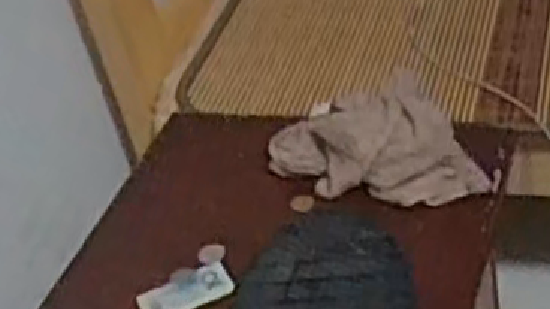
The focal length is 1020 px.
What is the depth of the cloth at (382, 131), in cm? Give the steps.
Opposite edges: (268, 168), (483, 168)
Real size ≈ 17.3 cm
Size in the image = 483 − 268 = 215 px
Depth = focal length × real size ÷ size in the image = 1020 × 17.3 ÷ 215 = 82.1 cm
